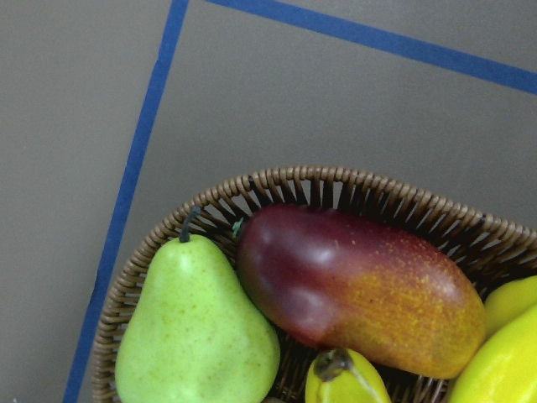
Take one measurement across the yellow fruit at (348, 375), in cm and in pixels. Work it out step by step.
Physical span ≈ 2.8 cm
Endpoints: (307, 375), (379, 375)
Span in the image = 379 - 307 = 72 px
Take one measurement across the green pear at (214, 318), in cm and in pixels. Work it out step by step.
Physical span ≈ 6.0 cm
Endpoints: (131, 318), (264, 318)
Span in the image = 264 - 131 = 133 px
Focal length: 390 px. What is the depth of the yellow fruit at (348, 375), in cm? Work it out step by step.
Distance from the camera = focal length × physical span / span in the image = 390 × 2.8 / 72 = 15.2 cm
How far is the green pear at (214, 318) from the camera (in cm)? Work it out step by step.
Distance from the camera = focal length × physical span / span in the image = 390 × 6.0 / 133 = 17.6 cm
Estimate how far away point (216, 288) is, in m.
0.17
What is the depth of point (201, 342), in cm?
16.1
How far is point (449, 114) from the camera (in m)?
0.20
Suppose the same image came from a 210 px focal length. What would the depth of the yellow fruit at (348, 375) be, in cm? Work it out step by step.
Distance from the camera = focal length × physical span / span in the image = 210 × 2.8 / 72 = 8.2 cm
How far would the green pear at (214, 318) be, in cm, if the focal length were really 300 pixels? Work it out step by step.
Distance from the camera = focal length × physical span / span in the image = 300 × 6.0 / 133 = 13.5 cm
